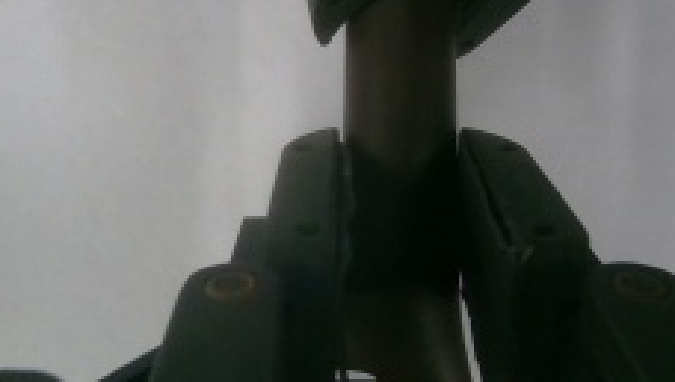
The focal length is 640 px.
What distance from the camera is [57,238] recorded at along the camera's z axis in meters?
0.173

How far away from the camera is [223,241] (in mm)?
177

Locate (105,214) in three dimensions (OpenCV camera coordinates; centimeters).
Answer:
(-6.2, 0.6, 17.3)

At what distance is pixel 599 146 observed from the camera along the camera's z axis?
0.590 feet

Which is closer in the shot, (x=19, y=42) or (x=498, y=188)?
(x=498, y=188)

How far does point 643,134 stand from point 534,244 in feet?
0.436

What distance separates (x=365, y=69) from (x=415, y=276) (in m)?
0.028

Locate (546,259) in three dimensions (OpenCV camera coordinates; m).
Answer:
(0.022, 0.007, 0.067)

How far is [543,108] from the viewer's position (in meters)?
0.176

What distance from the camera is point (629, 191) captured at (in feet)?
0.603

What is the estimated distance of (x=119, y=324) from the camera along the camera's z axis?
0.180 metres

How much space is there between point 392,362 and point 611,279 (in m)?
0.029

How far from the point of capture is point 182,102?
16.7 cm

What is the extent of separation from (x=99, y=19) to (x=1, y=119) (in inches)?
1.45

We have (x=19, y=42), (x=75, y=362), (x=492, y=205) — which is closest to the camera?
(x=492, y=205)

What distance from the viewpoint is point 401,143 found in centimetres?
8.2

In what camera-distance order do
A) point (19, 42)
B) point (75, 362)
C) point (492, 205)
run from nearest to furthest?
1. point (492, 205)
2. point (19, 42)
3. point (75, 362)

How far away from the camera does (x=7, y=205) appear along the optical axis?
0.170 metres

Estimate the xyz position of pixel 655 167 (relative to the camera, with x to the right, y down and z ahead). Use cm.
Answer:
(9.1, -0.7, 18.3)

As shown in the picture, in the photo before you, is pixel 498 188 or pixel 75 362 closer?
pixel 498 188

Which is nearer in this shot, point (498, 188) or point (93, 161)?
point (498, 188)

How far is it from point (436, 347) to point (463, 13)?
0.058 meters

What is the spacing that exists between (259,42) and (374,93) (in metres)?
0.091
